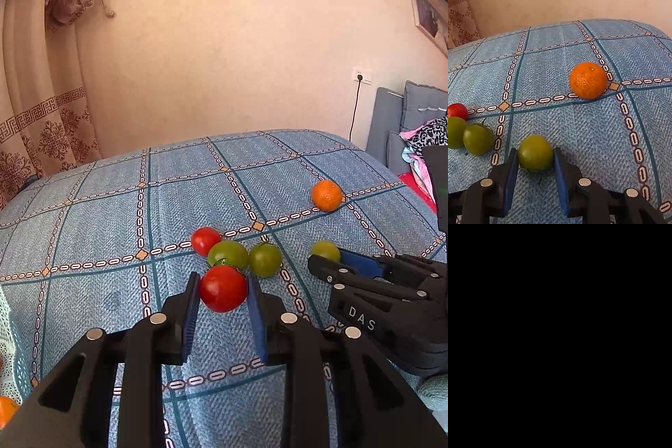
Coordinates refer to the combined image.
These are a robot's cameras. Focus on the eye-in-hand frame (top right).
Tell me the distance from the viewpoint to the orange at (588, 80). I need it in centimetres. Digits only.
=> 14.4
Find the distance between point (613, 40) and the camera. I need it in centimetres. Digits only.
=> 23.8
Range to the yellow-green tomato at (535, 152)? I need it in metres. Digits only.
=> 0.108
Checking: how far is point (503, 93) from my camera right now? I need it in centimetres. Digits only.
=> 18.4
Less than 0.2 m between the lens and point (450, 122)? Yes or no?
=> yes
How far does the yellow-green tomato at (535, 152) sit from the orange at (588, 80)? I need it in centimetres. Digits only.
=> 8.2
